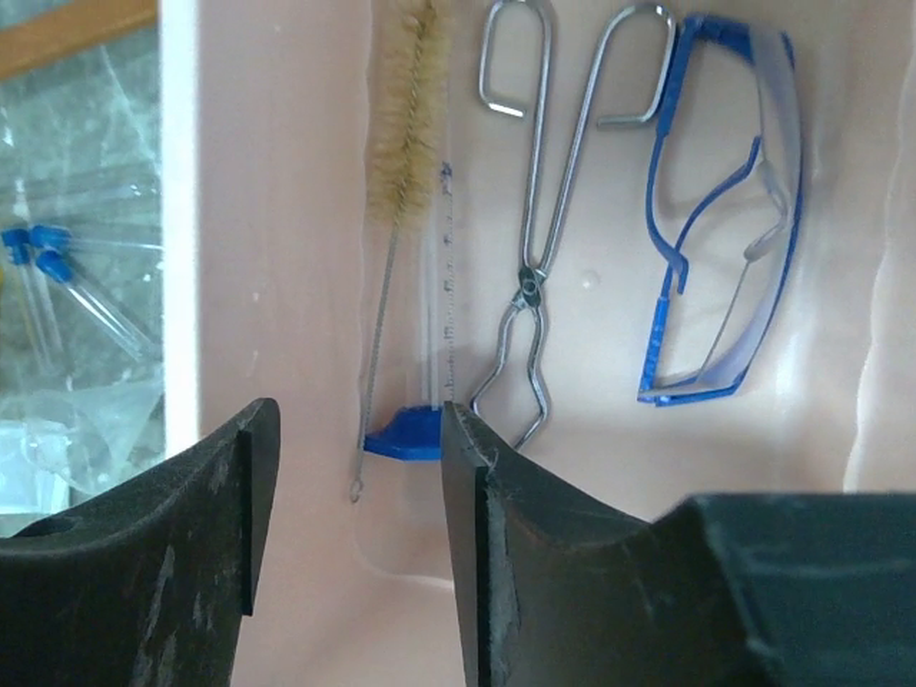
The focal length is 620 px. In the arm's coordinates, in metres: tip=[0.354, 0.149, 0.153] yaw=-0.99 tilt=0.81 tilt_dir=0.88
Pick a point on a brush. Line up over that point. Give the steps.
Brush: at (415, 35)
Where the gripper would land: (464, 352)
Gap right in the image ~ -0.013 m
Gap up in the image ~ 0.126 m
Image right, in the arm's axes = (cos(yaw), sin(yaw)) = (cos(-0.99), sin(-0.99)) = (0.549, -0.836)
Image up, in the arm's axes = (-sin(yaw), cos(yaw)) = (0.836, 0.549)
Move = gap right * image right + gap up * image up = -0.013 * (0.549, -0.836) + 0.126 * (0.836, 0.549) = (0.098, 0.080) m
New position = tip + move = (0.354, 0.149) + (0.098, 0.080) = (0.452, 0.229) m
Length of the move = sqrt(0.098**2 + 0.080**2) = 0.127 m
Lined up before moving (within 0.02 m)? 0.127 >= 0.02, so no
